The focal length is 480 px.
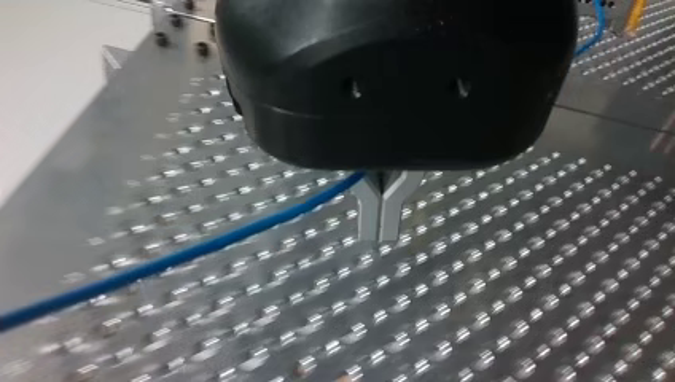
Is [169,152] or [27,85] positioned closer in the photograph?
[169,152]

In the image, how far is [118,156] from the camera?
261 mm

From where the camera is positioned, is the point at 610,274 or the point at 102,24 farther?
the point at 102,24

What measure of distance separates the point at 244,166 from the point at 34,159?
107 mm

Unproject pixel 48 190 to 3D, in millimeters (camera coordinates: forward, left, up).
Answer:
(236, 143, 8)

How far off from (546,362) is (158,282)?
18.1 cm

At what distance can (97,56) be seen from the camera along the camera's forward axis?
1.113 ft

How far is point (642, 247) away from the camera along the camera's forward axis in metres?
0.30

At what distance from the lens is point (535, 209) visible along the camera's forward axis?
301mm

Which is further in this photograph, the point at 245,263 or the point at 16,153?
the point at 16,153

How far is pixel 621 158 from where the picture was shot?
1.185ft

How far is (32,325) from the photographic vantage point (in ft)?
0.62

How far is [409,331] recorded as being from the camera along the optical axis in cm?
22.2

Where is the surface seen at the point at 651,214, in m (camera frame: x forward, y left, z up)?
(0.325, -0.207, -0.005)

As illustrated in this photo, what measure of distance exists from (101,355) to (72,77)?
0.676 feet

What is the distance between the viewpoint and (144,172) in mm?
257

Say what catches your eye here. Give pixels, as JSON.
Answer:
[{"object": "blue cable", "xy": [199, 245]}]

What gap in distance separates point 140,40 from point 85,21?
0.144ft
